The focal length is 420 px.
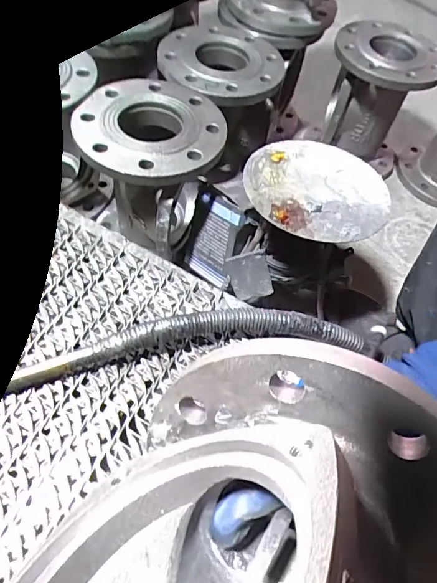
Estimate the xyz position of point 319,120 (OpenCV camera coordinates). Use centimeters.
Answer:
(24.8, -42.1, 103.1)

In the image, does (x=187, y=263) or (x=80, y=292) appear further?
(x=187, y=263)

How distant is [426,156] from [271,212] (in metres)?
0.649

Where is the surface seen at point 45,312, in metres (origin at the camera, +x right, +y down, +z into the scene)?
(-0.166, 0.021, 0.400)

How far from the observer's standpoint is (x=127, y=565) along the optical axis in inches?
8.20

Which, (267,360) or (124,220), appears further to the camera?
(124,220)

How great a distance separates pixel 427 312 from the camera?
1.538 ft

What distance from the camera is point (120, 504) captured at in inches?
8.41

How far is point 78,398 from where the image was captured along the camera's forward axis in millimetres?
355

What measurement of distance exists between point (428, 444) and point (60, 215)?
16.18 inches

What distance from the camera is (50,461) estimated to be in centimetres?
32.7

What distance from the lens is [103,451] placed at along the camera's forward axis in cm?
33.4

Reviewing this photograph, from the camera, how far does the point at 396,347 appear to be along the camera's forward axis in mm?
568

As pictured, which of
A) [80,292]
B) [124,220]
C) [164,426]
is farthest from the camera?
[124,220]

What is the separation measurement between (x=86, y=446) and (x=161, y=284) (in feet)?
0.549

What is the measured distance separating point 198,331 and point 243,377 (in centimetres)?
16.1

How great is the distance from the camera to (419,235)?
0.810 m

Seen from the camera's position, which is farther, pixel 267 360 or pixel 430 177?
pixel 430 177

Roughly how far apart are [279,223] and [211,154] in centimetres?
14.7

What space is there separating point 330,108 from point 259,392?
0.820m

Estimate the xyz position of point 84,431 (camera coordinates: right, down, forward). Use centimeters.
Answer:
(-10.9, 11.4, 34.1)

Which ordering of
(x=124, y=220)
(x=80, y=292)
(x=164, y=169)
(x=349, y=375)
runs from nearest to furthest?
(x=349, y=375) < (x=80, y=292) < (x=164, y=169) < (x=124, y=220)

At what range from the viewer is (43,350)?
1.234 feet
